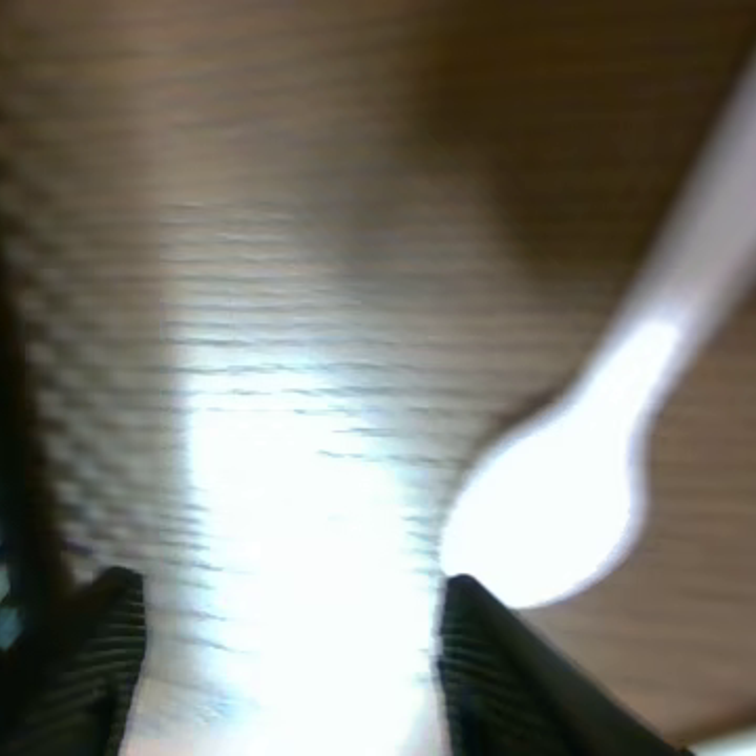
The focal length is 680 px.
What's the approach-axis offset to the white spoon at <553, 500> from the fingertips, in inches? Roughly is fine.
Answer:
I'd say 2 in.
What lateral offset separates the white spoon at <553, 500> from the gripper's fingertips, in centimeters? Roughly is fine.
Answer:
Roughly 6 cm right for the white spoon at <553, 500>.
